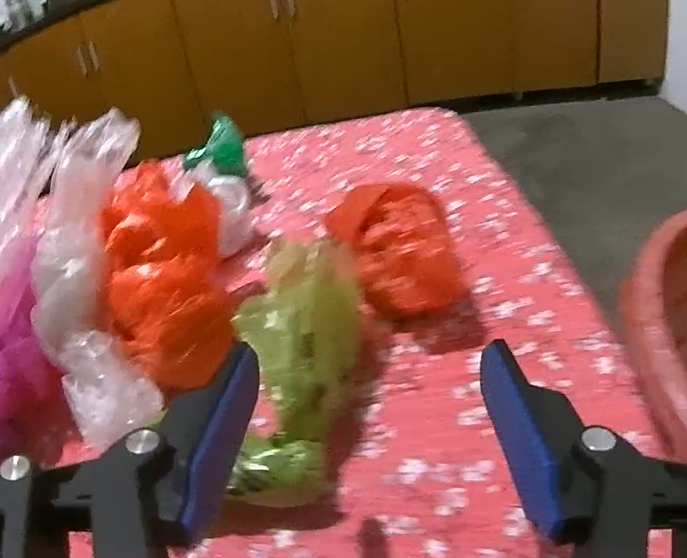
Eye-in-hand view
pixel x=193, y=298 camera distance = 21.9 centimetres
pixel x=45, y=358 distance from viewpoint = 22.0 centimetres
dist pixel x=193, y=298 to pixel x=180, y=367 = 3.5 centimetres
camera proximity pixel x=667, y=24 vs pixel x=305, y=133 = pixel x=305, y=133
